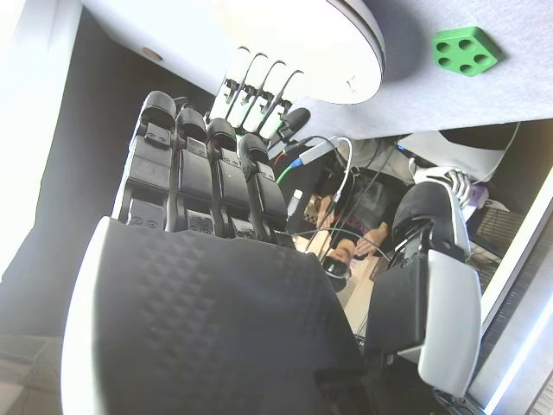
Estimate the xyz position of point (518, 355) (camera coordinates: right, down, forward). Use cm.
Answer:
(32.1, 17.5, 37.8)

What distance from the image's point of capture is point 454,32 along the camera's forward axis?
8.56 inches

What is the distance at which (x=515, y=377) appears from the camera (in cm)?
37.4

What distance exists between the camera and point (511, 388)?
1.228 ft

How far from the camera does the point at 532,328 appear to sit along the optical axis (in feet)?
1.229

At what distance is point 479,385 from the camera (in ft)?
1.363

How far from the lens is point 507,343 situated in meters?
0.396

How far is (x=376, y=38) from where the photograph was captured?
227 millimetres

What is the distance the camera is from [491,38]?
0.210 meters

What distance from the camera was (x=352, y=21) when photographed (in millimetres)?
215

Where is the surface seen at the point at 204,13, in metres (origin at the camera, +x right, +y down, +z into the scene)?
(-0.114, -0.303, 0.393)
